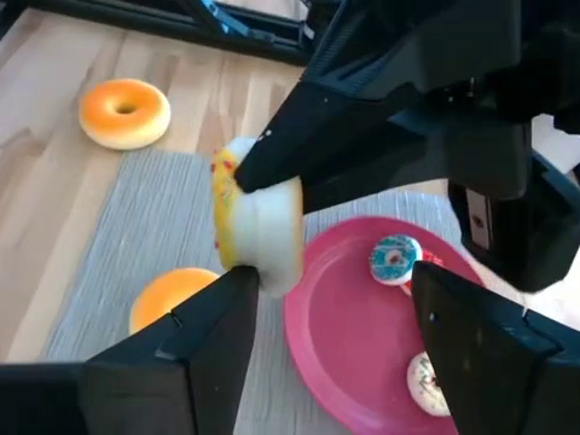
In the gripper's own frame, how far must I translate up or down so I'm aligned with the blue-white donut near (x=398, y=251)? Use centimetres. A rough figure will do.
down 10
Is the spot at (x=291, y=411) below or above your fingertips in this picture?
below
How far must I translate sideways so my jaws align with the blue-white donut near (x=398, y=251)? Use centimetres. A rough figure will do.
right 7
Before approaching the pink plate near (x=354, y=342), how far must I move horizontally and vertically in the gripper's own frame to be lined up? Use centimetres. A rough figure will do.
right 3, down 16
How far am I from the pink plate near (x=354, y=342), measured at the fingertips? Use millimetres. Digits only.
237
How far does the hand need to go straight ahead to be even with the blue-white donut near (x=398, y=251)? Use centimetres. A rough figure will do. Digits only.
22
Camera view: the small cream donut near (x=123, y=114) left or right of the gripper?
left
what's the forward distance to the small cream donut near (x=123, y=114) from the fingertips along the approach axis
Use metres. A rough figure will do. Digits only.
0.29
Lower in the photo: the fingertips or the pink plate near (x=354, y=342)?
the pink plate near (x=354, y=342)
